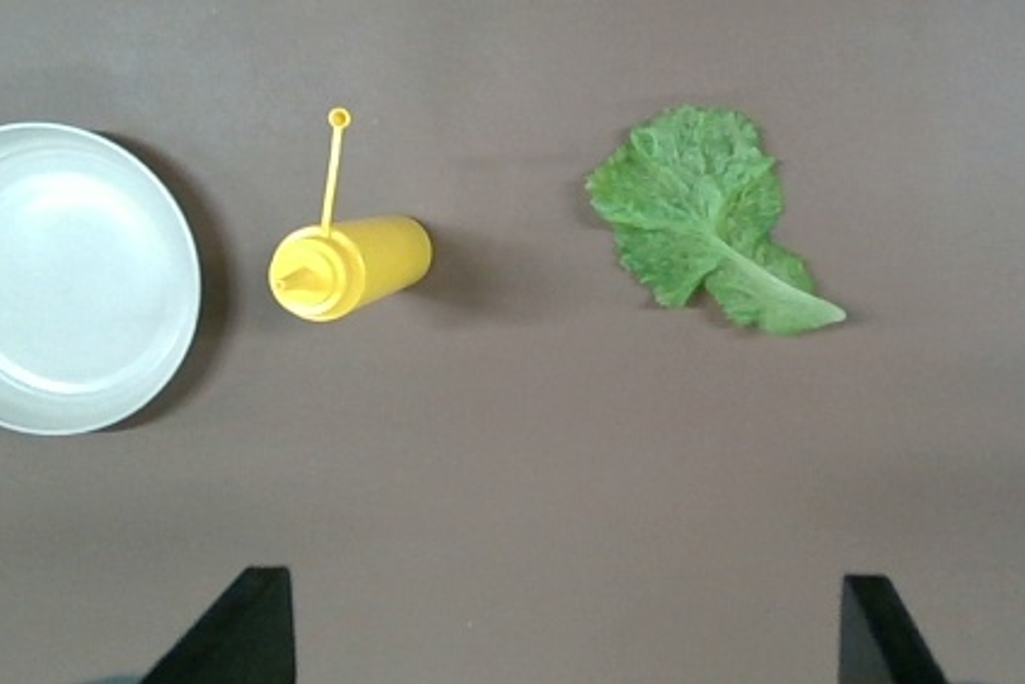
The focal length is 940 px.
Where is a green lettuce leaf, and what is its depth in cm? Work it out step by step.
Position in the image: (687, 192)
Edges: (654, 120), (748, 324)
Apparent size = sqrt((748 - 654)^2 + (324 - 120)^2) = 225 px
True size ≈ 13.9 cm
Distance from the camera = focal length * true size / apparent size = 940 * 13.9 / 225 = 58.1 cm
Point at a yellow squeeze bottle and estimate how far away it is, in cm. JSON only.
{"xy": [332, 269], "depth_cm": 45.0}
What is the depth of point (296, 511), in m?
0.617
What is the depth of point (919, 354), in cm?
59.7
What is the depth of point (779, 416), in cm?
60.3
